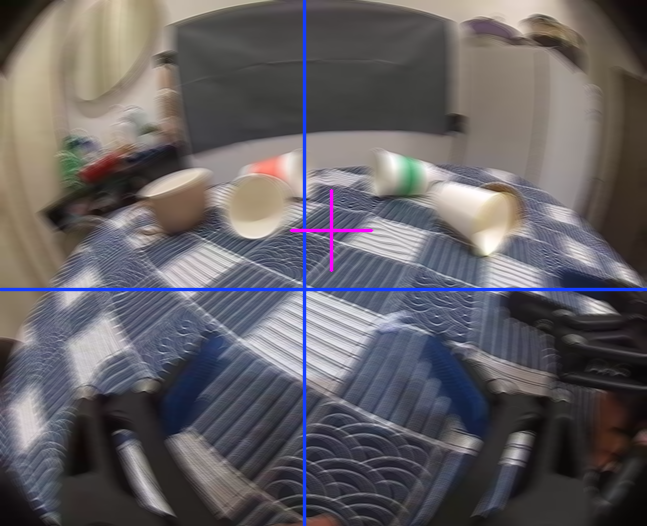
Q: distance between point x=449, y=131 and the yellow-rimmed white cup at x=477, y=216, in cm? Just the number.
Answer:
101.4
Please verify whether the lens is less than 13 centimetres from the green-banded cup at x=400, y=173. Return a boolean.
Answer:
false
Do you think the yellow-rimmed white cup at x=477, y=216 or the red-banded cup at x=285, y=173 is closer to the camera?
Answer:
yellow-rimmed white cup
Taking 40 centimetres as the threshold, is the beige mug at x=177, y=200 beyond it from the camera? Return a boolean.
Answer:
false
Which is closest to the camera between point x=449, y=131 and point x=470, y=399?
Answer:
point x=470, y=399
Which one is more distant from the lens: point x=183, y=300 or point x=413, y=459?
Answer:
point x=183, y=300
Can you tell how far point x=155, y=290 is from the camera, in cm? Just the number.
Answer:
21.5
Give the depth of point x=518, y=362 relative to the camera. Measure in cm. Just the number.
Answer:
13.5
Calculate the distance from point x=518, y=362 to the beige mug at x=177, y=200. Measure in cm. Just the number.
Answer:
38.7
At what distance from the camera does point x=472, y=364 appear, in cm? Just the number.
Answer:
7.7
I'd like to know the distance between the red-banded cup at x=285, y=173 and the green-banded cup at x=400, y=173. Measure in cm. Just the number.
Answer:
15.9
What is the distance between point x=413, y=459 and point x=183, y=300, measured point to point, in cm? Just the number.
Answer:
22.1
